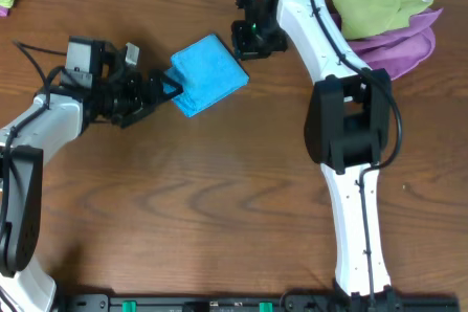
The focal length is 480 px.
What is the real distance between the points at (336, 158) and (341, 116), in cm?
6.0
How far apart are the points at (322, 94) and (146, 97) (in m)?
0.313
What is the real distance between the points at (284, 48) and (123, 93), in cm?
32.2
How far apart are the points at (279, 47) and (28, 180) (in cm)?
57.6
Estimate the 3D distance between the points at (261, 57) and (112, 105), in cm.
30.9
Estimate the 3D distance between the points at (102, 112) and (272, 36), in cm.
32.9
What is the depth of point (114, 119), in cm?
85.3
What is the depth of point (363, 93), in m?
0.636
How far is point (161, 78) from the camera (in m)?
0.822
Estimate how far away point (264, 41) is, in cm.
86.1
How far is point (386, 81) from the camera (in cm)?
59.3
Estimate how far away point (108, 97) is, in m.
0.777
